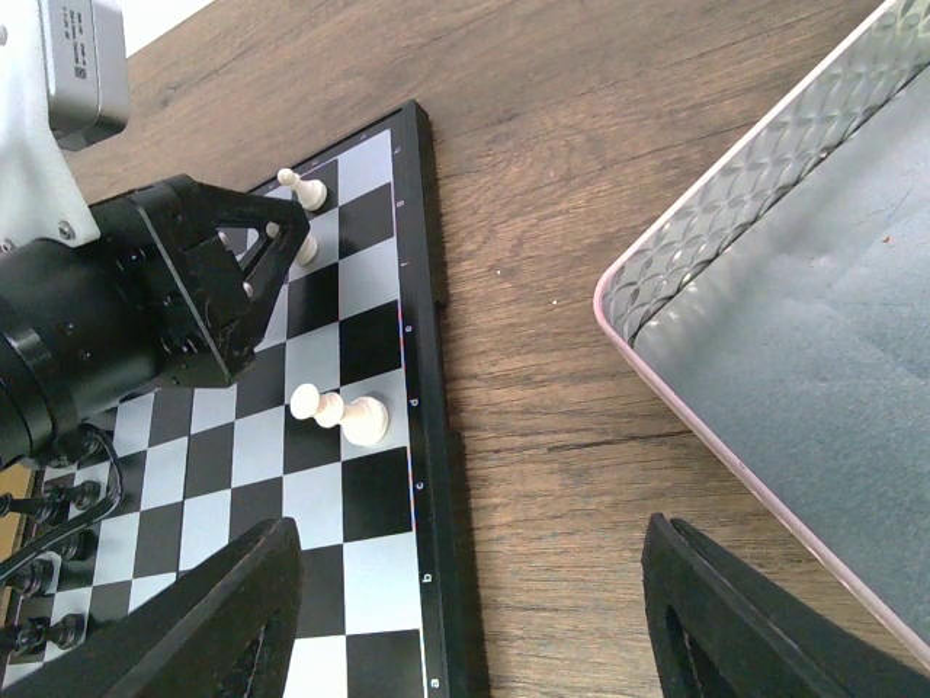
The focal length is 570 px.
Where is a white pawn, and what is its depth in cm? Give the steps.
Location: (311, 192)
Edges: (287, 169), (322, 204)
Size in pixels = sqrt((322 - 287)^2 + (204 - 169)^2) = 49 px
True size: about 2.3 cm
Distance = focal length * true size / size in pixels = 570 * 2.3 / 49 = 26.8 cm
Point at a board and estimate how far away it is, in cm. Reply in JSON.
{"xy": [218, 461], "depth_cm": 26.3}
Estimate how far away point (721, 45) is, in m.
0.222
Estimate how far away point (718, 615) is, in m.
0.068
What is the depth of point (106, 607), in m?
0.270
